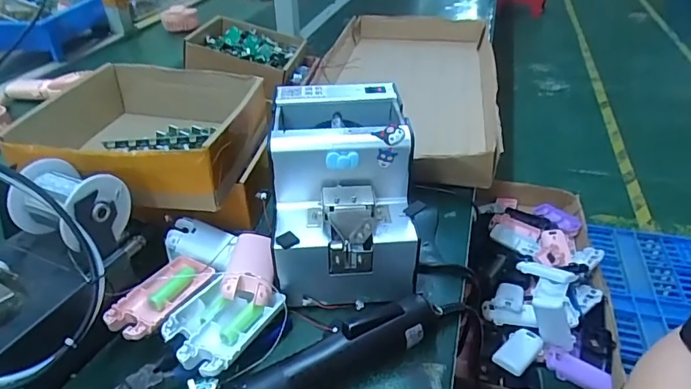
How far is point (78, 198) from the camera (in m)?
0.36
